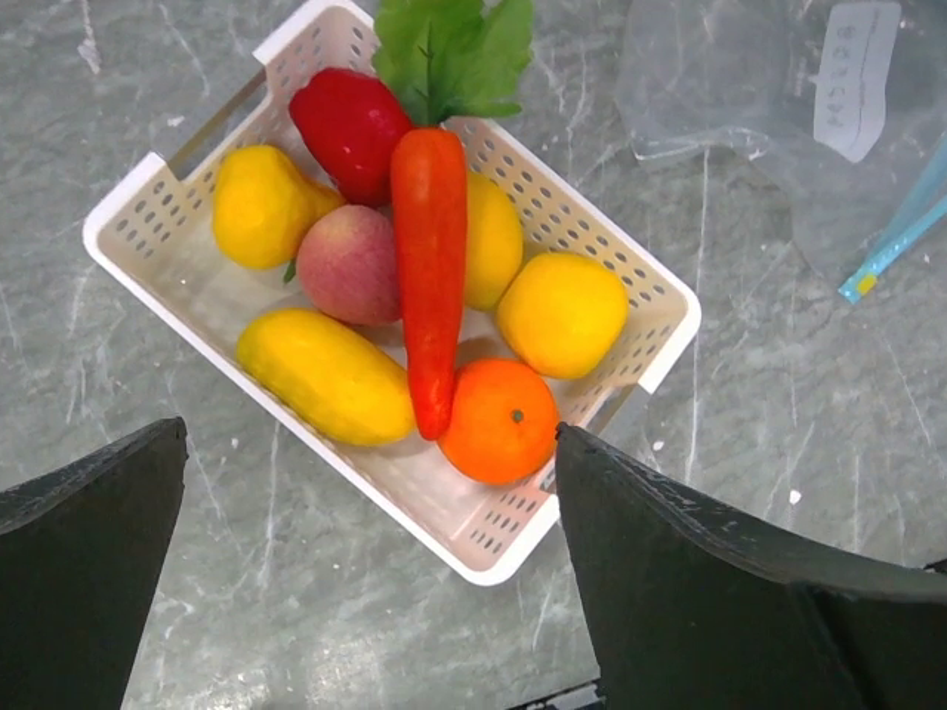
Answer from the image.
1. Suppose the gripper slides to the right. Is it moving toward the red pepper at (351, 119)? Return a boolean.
False
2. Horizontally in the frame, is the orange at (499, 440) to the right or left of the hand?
Right.
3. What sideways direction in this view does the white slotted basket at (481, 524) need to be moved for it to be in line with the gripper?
Left.
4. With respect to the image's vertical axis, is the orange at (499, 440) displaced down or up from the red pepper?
Down.
